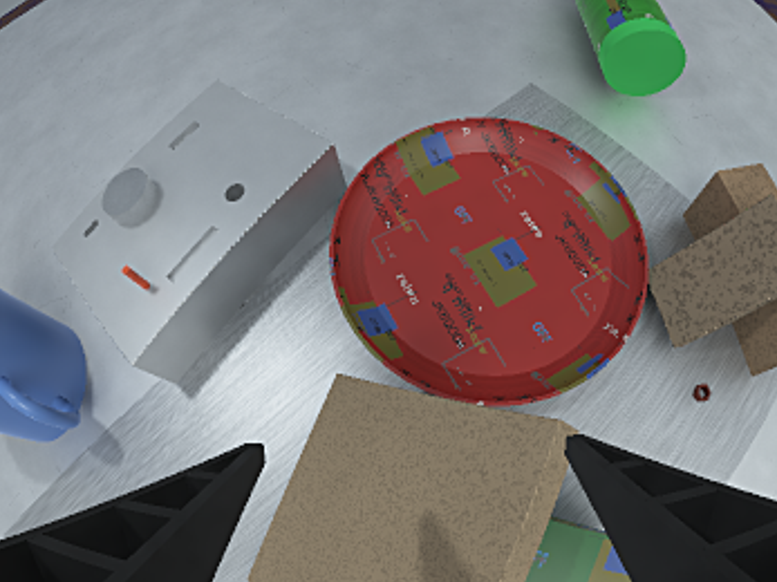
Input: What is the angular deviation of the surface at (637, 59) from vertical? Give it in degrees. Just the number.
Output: 0
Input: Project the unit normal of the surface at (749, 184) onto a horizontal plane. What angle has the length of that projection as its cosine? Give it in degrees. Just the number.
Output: 90
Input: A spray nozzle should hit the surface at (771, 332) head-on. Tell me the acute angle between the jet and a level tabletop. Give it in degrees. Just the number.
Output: 0
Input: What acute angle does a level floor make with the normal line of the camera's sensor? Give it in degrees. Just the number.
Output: 67
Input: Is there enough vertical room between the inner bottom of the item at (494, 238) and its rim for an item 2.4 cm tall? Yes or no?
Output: No.
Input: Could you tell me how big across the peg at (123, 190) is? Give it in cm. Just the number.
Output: 3.4
